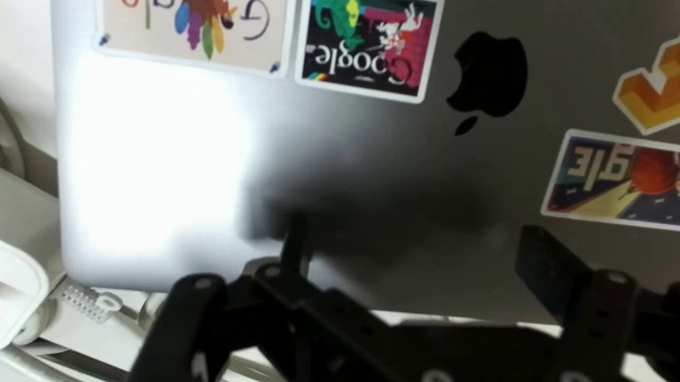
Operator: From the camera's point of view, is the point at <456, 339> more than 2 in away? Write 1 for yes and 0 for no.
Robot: 1
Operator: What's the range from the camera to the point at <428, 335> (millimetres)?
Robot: 89 mm.
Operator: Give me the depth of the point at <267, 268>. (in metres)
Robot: 0.115 m.
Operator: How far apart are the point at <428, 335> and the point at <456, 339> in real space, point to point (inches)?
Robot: 0.3 in.
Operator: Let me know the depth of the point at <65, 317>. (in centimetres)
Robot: 25.3 cm.
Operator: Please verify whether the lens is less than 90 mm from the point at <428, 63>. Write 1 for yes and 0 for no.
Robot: 0
